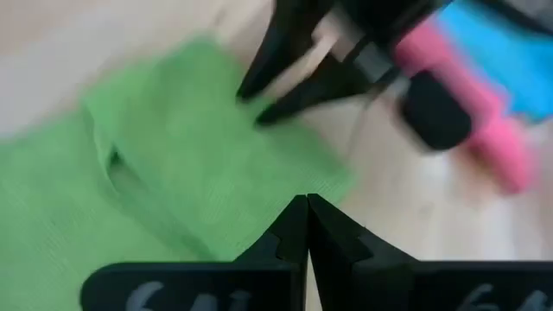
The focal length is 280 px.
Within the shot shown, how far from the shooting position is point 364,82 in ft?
0.51

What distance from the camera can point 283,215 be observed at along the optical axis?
85 millimetres

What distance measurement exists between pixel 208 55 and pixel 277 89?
57mm

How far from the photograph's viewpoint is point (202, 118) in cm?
17.5

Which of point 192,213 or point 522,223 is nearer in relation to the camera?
point 192,213

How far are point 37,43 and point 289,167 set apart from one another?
177 millimetres

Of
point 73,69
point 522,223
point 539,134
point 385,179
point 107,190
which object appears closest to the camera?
point 107,190

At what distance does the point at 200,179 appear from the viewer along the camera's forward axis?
0.517 feet

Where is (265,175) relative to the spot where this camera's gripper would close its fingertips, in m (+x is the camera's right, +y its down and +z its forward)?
(-0.018, -0.008, 0.065)

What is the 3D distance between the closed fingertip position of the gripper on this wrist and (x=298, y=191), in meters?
0.07

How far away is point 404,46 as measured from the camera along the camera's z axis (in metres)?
0.28

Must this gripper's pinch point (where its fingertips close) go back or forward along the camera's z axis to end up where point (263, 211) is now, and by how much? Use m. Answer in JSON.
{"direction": "forward", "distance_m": 0.054}

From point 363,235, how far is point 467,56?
36.1cm

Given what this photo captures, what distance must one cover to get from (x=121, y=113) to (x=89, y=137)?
0.080ft

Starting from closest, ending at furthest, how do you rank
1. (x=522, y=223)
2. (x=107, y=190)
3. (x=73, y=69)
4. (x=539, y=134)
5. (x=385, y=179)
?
1. (x=107, y=190)
2. (x=73, y=69)
3. (x=385, y=179)
4. (x=522, y=223)
5. (x=539, y=134)

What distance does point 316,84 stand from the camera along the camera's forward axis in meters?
0.17

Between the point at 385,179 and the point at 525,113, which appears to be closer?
the point at 385,179

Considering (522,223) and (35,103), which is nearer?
(35,103)

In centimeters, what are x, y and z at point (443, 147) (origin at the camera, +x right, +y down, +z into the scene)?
(7.7, -0.5, 12.9)

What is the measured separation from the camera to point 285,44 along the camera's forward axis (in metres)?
0.18

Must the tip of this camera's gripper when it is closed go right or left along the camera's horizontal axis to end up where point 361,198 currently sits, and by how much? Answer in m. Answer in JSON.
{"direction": "right", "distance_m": 0.049}

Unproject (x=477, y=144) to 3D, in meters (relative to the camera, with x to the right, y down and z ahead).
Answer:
(0.188, -0.013, 0.263)

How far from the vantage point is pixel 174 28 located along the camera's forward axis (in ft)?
0.71

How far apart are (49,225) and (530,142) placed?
1.419ft

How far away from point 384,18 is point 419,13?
2.1 cm

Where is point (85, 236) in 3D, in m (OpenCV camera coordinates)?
(-0.095, 0.038, 0.136)

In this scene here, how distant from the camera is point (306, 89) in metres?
0.17
